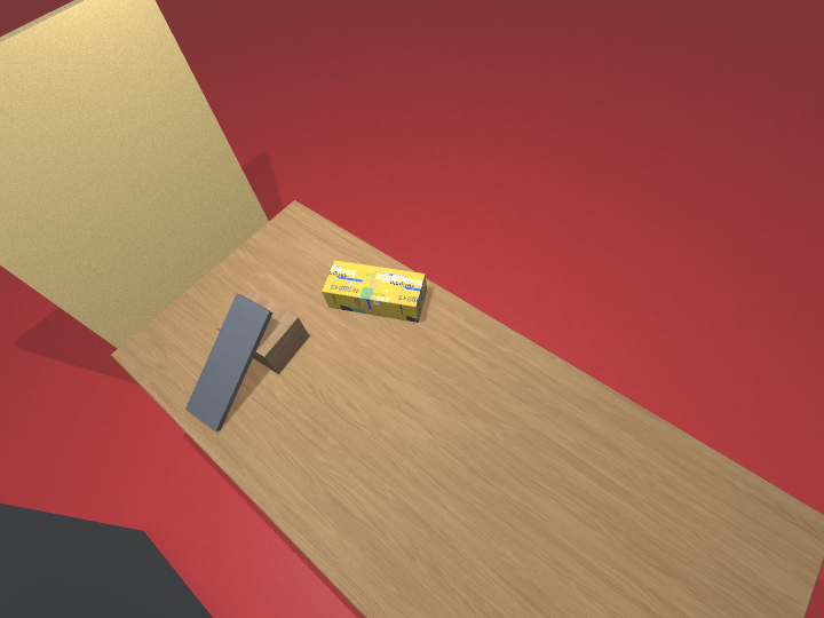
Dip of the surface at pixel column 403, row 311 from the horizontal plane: 90°
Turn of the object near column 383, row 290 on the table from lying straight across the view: 14°
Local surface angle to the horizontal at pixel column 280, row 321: 0°
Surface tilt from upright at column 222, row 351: 61°
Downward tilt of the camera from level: 58°
